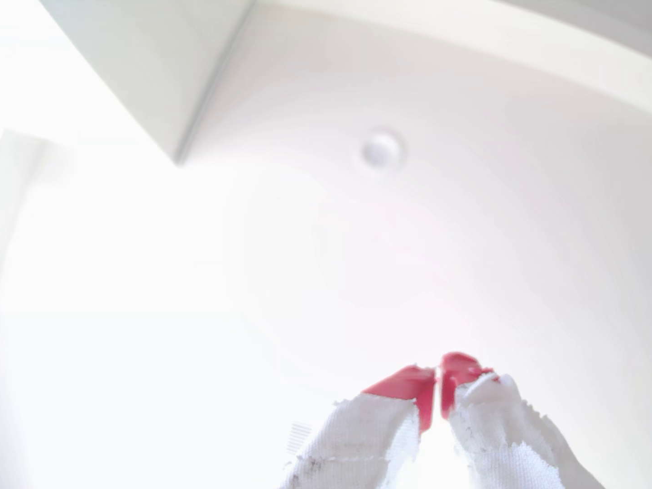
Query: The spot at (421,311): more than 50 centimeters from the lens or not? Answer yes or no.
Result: No.
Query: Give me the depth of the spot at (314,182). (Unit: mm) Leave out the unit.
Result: 270
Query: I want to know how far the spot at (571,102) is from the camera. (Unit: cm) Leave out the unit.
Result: 25.8
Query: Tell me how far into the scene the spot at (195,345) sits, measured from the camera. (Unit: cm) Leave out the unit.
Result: 26.8
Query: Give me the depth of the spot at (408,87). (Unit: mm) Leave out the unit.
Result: 271
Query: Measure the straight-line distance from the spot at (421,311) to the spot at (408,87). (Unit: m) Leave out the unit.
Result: 0.112
